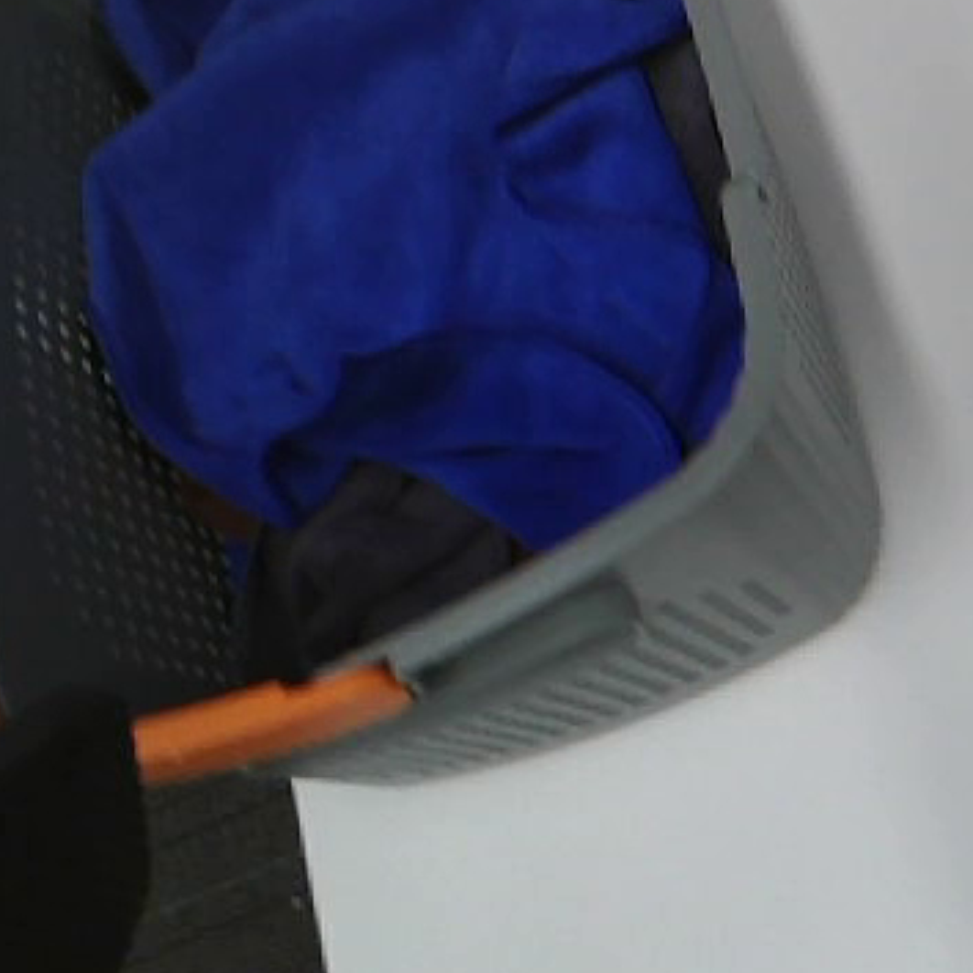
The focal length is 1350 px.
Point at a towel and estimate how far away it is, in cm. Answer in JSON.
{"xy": [397, 240], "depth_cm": 52.0}
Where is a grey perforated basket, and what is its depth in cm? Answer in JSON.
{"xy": [759, 515], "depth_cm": 35.6}
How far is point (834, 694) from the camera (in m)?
0.473
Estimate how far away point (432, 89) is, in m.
0.528
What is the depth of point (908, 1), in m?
0.559
